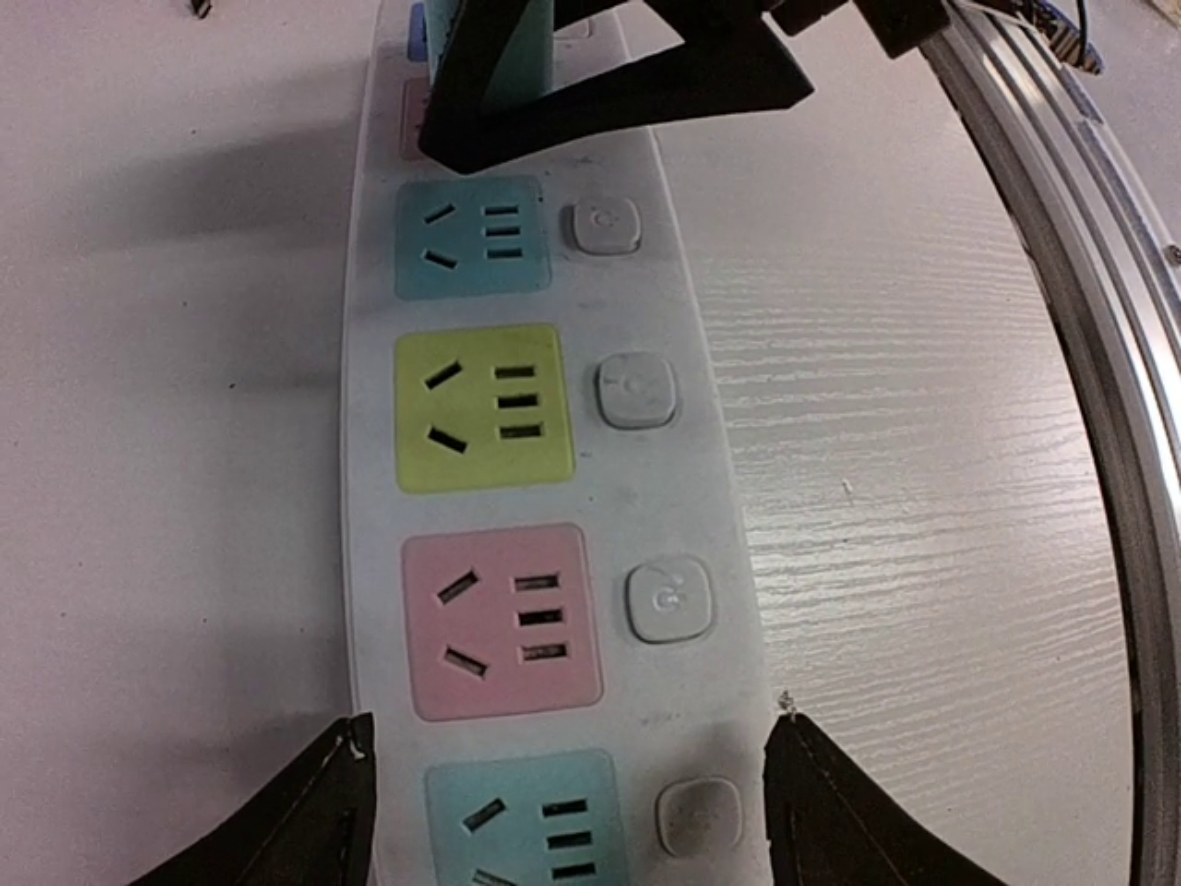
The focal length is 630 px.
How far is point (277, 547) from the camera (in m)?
0.138
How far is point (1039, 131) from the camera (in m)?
0.211
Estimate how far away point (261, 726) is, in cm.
12.3
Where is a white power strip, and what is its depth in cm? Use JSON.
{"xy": [560, 674], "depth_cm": 10.5}
